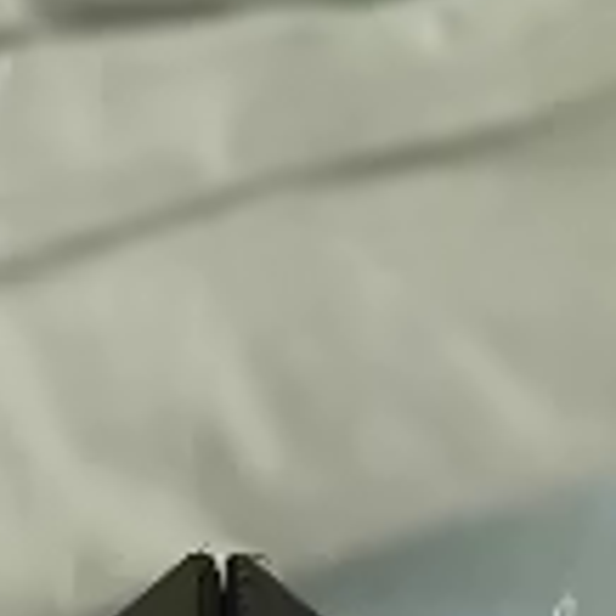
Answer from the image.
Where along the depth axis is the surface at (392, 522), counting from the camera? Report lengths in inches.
Approximately 15.0 inches.

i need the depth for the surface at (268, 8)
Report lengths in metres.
Approximately 0.372 metres.

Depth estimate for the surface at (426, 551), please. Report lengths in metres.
Approximately 0.389 metres.

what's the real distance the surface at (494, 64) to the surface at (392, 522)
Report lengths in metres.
Approximately 0.147 metres.

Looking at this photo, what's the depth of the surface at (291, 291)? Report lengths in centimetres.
Approximately 36.7 centimetres.

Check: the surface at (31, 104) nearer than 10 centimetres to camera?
Nope.

